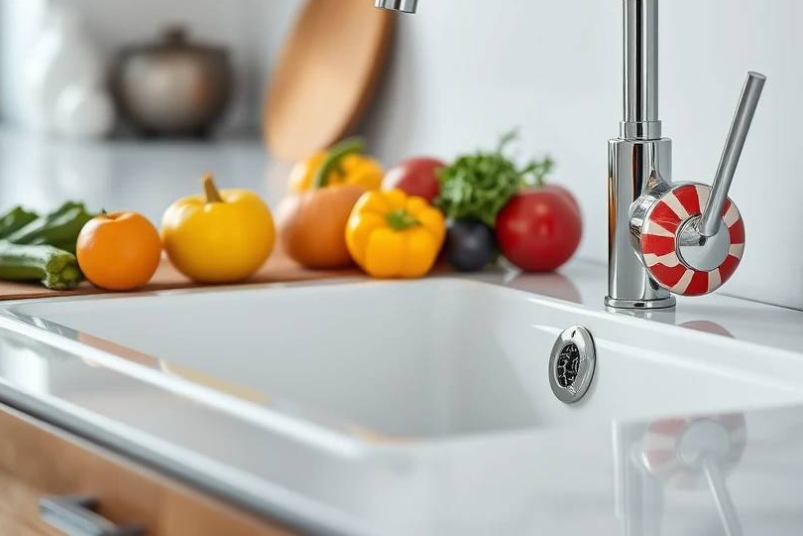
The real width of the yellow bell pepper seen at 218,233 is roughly 0.09 m.
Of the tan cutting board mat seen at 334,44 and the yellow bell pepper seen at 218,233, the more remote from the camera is the tan cutting board mat.
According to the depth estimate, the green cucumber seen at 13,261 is 2.04 m from the camera.
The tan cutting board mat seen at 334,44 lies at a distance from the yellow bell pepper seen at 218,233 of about 0.78 m.
